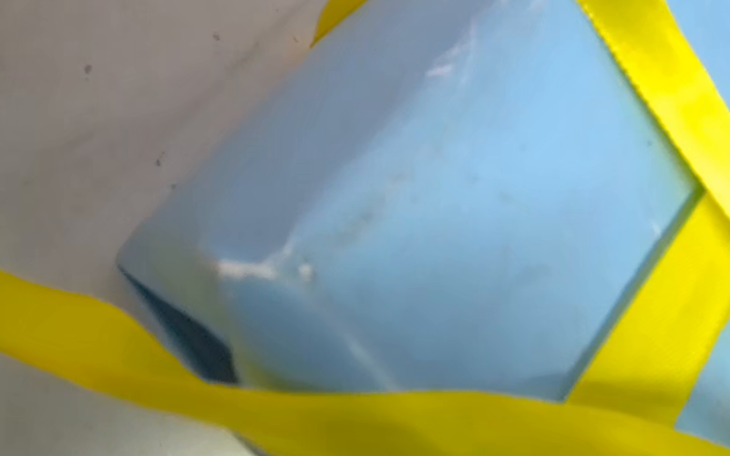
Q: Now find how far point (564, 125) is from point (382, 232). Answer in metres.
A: 0.04 m
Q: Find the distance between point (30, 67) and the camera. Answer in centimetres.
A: 12 cm
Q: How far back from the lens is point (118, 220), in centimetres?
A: 13 cm
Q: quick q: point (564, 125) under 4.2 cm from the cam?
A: nope
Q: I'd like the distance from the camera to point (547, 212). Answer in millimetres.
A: 84 mm
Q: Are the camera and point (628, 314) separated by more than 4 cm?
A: yep
